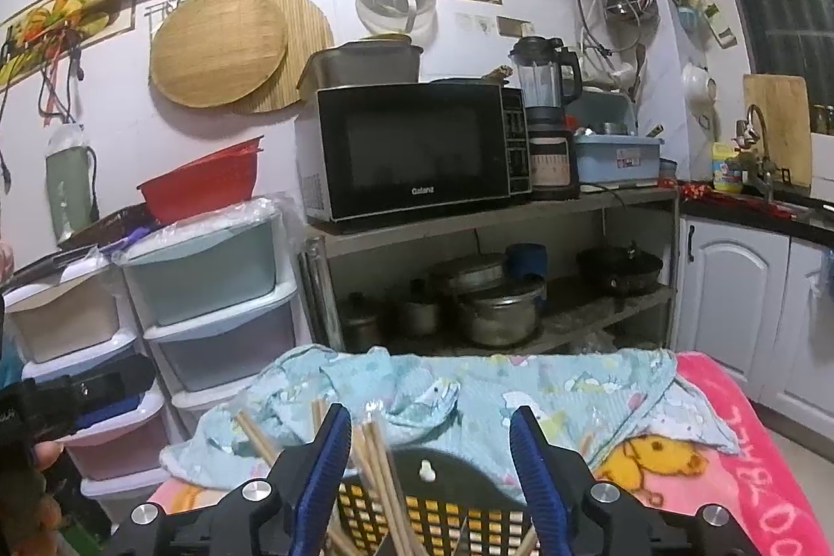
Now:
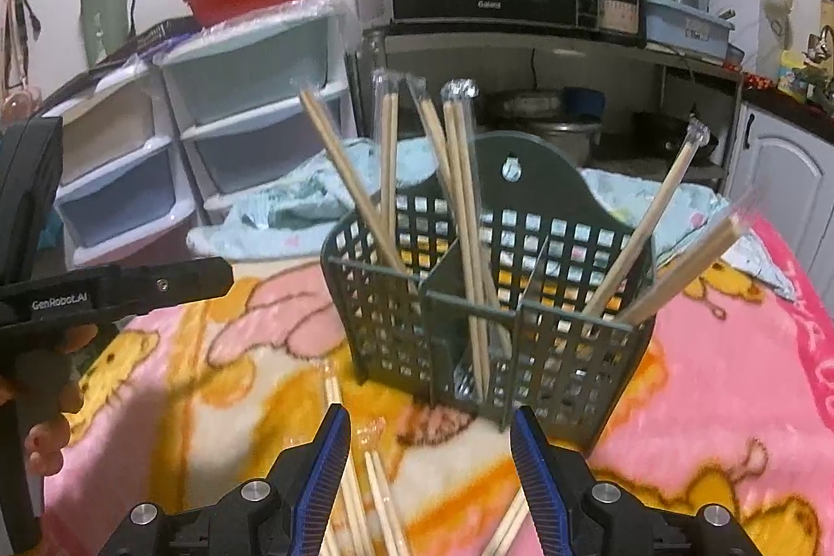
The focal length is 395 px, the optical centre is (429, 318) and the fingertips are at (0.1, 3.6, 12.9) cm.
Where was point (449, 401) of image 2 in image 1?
out of view
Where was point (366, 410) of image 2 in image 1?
out of view
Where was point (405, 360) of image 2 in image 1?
out of view
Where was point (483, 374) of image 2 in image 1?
out of view
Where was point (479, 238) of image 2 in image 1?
[407, 523]
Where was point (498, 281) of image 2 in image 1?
[431, 544]
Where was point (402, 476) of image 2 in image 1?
out of view
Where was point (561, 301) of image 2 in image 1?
out of view
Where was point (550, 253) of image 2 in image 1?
[471, 528]
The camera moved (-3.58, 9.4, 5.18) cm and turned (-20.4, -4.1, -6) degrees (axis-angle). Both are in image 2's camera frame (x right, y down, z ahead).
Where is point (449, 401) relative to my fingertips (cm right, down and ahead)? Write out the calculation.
Same point in image 1: out of view, so can't triangulate
Depth ≈ 25.5 cm
Right of the camera = (x - centre x) × depth / focal length = (449 - 429) × 25.5 / 395 = 1.3 cm
Down from the camera = (y - centre y) × depth / focal length = (401 - 318) × 25.5 / 395 = 5.4 cm
From the fingertips = (right, down, depth) - fingertips = (1.3, 5.4, 25.5) - (0.1, 3.6, 12.9) = (1.2, 1.8, 12.6) cm
Would the fingertips close on that exact spot? no
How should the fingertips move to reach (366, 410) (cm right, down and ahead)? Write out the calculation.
Same point in image 1: out of view, so can't triangulate
Depth ≈ 26.2 cm
Right of the camera ≈ -4.3 cm
Down from the camera ≈ 6.3 cm
From the fingertips = (right, down, depth) - fingertips = (-4.3, 6.3, 26.2) - (0.1, 3.6, 12.9) = (-4.4, 2.7, 13.3) cm
Would the fingertips close on that exact spot? no
